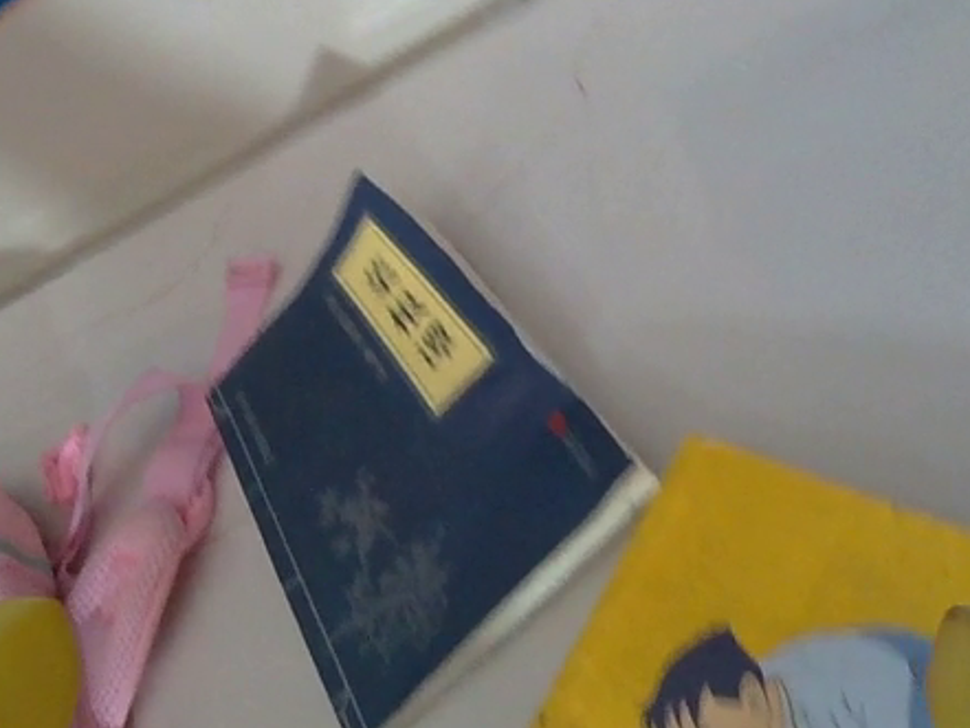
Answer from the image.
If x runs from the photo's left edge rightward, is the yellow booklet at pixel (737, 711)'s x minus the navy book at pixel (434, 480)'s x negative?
no
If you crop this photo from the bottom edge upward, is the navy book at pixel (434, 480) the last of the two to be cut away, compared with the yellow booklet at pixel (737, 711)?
yes
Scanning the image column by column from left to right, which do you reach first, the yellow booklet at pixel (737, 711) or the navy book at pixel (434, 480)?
the navy book
